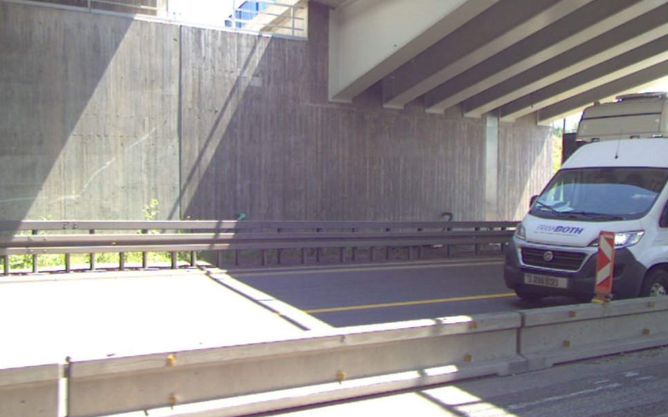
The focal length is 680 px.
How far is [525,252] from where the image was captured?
10006mm

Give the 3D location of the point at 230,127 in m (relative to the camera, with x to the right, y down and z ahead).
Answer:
(-2.98, -2.21, 19.00)

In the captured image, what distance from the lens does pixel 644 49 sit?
20238 mm

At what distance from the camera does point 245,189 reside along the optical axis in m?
19.5

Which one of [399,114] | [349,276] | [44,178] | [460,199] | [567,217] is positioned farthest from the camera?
[460,199]

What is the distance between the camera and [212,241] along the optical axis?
12.9m

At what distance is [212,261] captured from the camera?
42.7 feet

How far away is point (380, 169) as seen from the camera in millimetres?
22543

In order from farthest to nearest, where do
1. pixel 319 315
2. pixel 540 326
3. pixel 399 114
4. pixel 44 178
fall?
pixel 399 114 → pixel 44 178 → pixel 319 315 → pixel 540 326

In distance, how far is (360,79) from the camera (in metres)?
19.7

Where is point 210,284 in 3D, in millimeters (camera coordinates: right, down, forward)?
(-1898, 1128, 10222)

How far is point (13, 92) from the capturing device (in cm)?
1540

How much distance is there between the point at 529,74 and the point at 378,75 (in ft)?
15.3

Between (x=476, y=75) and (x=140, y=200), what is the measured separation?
416 inches

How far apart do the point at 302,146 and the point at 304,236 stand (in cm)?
683

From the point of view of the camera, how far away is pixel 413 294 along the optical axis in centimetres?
1014

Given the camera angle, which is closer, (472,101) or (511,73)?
(511,73)

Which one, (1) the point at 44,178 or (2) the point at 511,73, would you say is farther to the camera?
(2) the point at 511,73

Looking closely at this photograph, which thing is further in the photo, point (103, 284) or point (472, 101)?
point (472, 101)

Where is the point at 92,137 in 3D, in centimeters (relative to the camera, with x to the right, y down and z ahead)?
(-613, -173, 1661)

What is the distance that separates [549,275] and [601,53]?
1191 cm

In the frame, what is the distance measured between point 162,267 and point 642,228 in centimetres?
745

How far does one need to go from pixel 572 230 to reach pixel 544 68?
12.3 metres
